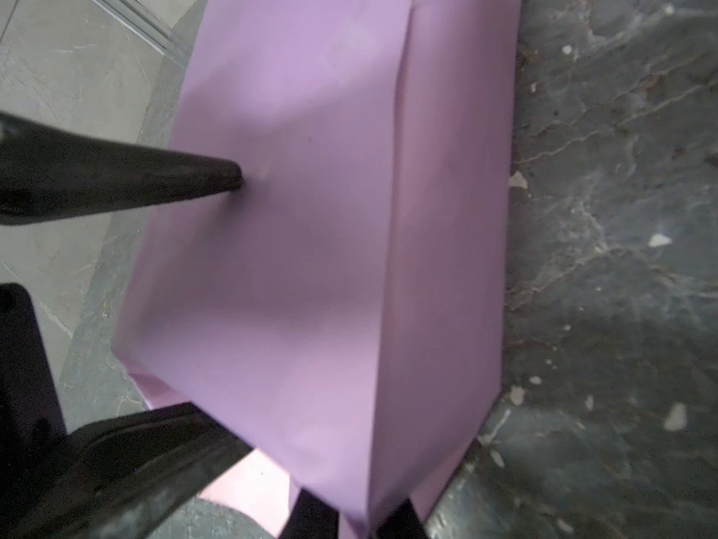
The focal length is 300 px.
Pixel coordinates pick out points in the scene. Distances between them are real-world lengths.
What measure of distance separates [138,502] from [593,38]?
0.636 feet

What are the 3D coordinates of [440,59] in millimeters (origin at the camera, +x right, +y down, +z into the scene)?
(18, -42, 66)

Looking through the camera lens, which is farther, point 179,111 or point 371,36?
point 179,111

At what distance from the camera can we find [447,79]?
67 millimetres

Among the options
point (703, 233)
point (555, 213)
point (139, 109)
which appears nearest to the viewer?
point (703, 233)

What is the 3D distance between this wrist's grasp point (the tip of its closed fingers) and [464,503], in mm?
46

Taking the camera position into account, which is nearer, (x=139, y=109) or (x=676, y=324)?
(x=676, y=324)

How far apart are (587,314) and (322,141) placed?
0.09 m

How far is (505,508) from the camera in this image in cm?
7.8

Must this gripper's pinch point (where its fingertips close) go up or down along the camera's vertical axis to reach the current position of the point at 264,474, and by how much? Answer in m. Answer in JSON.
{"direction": "down", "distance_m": 0.045}

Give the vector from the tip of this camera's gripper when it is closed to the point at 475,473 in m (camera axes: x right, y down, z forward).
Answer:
(0.042, 0.014, 0.008)

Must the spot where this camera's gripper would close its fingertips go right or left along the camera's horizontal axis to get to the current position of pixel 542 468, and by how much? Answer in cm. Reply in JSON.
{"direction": "right", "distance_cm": 5.9}

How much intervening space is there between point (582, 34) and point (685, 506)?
0.14m

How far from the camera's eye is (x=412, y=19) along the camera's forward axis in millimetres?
63

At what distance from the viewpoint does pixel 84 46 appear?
1.689 ft

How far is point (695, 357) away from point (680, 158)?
0.176 feet

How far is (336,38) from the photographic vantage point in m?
0.07

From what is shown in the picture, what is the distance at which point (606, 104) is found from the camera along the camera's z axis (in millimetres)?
106

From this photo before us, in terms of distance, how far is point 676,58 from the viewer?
0.320 ft

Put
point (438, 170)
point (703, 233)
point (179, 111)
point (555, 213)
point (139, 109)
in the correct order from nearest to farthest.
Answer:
point (438, 170), point (703, 233), point (555, 213), point (179, 111), point (139, 109)

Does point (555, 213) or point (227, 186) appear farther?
point (555, 213)

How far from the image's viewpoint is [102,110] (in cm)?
53.9

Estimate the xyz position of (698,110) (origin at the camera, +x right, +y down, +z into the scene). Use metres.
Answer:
(0.100, -0.044, 0.091)

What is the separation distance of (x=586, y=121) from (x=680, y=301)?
0.06 m

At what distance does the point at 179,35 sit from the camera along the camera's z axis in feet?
1.64

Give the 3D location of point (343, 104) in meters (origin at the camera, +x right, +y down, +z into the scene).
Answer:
(-0.004, -0.034, 0.067)

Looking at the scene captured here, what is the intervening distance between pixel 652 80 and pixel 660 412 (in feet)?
0.31
